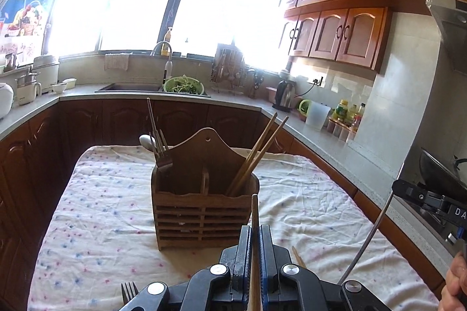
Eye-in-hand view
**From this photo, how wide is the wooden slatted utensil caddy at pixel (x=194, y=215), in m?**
about 0.145 m

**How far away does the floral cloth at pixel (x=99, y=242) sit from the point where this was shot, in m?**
about 0.253 m

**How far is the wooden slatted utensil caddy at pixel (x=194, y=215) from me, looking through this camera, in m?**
about 0.276 m

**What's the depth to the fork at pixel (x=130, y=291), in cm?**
about 20.4 cm

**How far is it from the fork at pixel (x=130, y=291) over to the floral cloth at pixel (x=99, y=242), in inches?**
about 4.4 in

